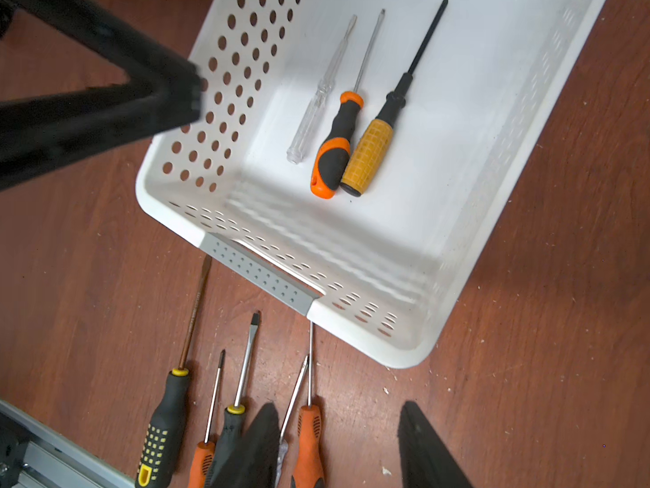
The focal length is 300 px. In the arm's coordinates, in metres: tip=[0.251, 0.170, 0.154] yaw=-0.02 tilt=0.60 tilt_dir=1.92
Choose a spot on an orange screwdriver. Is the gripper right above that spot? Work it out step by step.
Orange screwdriver: at (198, 469)
Spot straight below the gripper: (382, 332)
Error right in the picture ≈ -0.151 m
Error up in the picture ≈ -0.108 m
Picture right, in the arm's axes = (cos(yaw), sin(yaw)) = (cos(-0.02), sin(-0.02)) = (1.000, -0.020)
Picture up, in the arm's axes = (-sin(yaw), cos(yaw)) = (0.020, 1.000)
Move = error right × picture right + error up × picture up = -0.151 × (1.000, -0.020) + (-0.108) × (0.020, 1.000) = (-0.153, -0.105) m
Target = tip + move = (0.251, 0.170) + (-0.153, -0.105) = (0.098, 0.065) m
Distance to move = √((-0.153)² + (-0.105)²) = 0.186 m
Lined up (within 0.02 m)? 0.186 ≥ 0.02, so no
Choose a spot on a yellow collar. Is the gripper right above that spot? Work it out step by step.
Yellow collar: at (236, 409)
Spot straight below the gripper: (382, 332)
Error right in the picture ≈ -0.120 m
Error up in the picture ≈ -0.061 m
Picture right, in the arm's axes = (cos(yaw), sin(yaw)) = (cos(-0.02), sin(-0.02)) = (1.000, -0.020)
Picture up, in the arm's axes = (-sin(yaw), cos(yaw)) = (0.020, 1.000)
Move = error right × picture right + error up × picture up = -0.120 × (1.000, -0.020) + (-0.061) × (0.020, 1.000) = (-0.121, -0.059) m
Target = tip + move = (0.251, 0.170) + (-0.121, -0.059) = (0.130, 0.111) m
Distance to move = √((-0.121)² + (-0.059)²) = 0.135 m
Lined up (within 0.02 m)? 0.135 ≥ 0.02, so no
